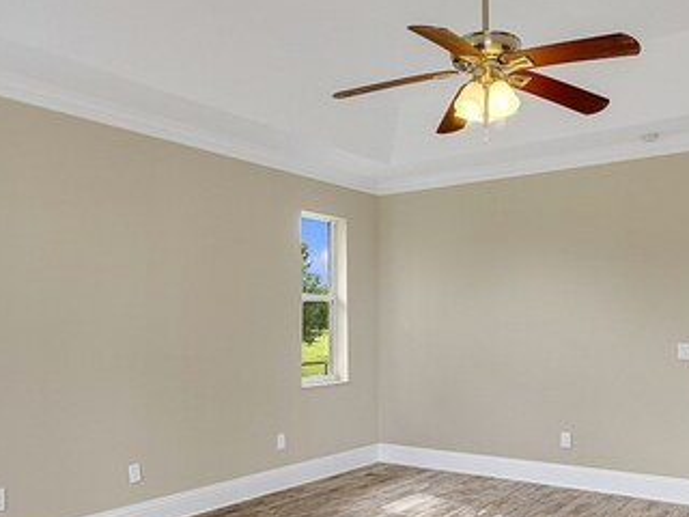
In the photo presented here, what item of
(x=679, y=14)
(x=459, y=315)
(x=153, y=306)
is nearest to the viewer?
(x=679, y=14)

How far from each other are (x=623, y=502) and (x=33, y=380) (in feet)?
13.3

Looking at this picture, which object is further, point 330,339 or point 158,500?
point 330,339

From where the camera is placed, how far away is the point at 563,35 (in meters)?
3.98

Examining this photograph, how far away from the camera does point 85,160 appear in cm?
429

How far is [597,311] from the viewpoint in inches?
201

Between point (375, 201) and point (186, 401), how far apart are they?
2.79m

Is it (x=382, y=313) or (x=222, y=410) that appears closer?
(x=222, y=410)

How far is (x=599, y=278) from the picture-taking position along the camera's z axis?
5.11 m

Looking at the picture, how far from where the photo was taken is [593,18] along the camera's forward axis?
12.5 ft

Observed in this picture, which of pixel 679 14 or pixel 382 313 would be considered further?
pixel 382 313

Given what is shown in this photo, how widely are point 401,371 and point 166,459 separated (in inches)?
96.7

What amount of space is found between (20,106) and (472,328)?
3775mm

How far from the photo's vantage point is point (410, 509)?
465 cm

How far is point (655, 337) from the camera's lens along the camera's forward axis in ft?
15.7

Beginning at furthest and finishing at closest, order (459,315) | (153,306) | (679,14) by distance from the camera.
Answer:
(459,315), (153,306), (679,14)

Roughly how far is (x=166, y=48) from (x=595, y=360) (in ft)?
12.4

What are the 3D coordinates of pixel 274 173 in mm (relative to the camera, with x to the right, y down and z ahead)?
(-544, -671, 5499)

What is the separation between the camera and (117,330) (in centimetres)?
434

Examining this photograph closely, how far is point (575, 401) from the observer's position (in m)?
5.14

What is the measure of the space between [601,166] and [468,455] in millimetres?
2721

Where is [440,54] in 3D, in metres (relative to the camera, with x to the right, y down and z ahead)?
(0.63, -1.30, 4.33)

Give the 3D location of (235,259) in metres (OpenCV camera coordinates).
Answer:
(-0.81, 0.02, 5.13)
